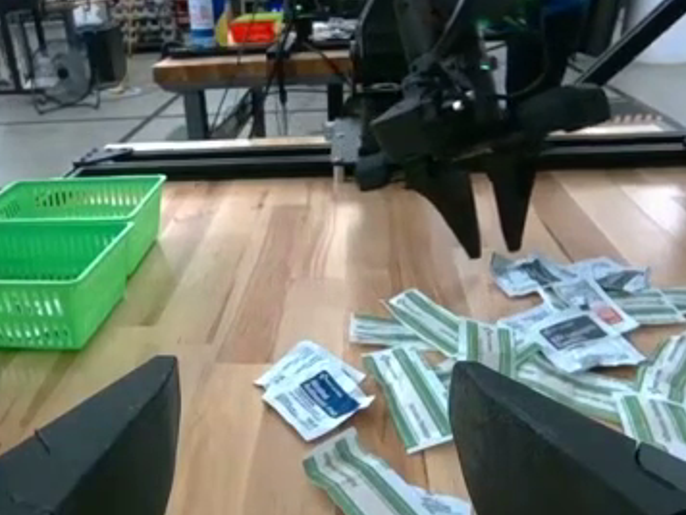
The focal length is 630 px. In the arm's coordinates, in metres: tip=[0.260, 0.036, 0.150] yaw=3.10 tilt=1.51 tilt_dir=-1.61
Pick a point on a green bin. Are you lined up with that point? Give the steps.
Green bin: pixel (27, 309)
Where the gripper would land, going straight down: below the picture
Error right in the picture ≈ -0.181 m
Error up in the picture ≈ 0.286 m
Picture right, in the arm's axes = (cos(yaw), sin(yaw)) = (cos(3.10), sin(3.10)) = (-0.999, 0.042)
Picture up, in the arm's axes = (-sin(yaw), cos(yaw)) = (-0.042, -0.999)
Move = error right × picture right + error up × picture up = -0.181 × (-0.999, 0.042) + 0.286 × (-0.042, -0.999) = (0.169, -0.293) m
New position = tip + move = (0.260, 0.036) + (0.169, -0.293) = (0.429, -0.257) m
Length of the move = √(0.169² + (-0.293)²) = 0.338 m
Lined up (within 0.02 m)? 0.338 ≥ 0.02, so no
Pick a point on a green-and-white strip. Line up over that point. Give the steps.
Green-and-white strip: pixel (357, 481)
Where the gripper would land, going straight down: below the picture
Error right in the picture ≈ 0.021 m
Error up in the picture ≈ 0.151 m
Picture right, in the arm's axes = (cos(yaw), sin(yaw)) = (cos(3.10), sin(3.10)) = (-0.999, 0.042)
Picture up, in the arm's axes = (-sin(yaw), cos(yaw)) = (-0.042, -0.999)
Move = error right × picture right + error up × picture up = 0.021 × (-0.999, 0.042) + 0.151 × (-0.042, -0.999) = (-0.027, -0.150) m
New position = tip + move = (0.260, 0.036) + (-0.027, -0.150) = (0.233, -0.114) m
Length of the move = √((-0.027)² + (-0.150)²) = 0.152 m
Lined up already (within 0.02 m)? 0.152 ≥ 0.02, so no
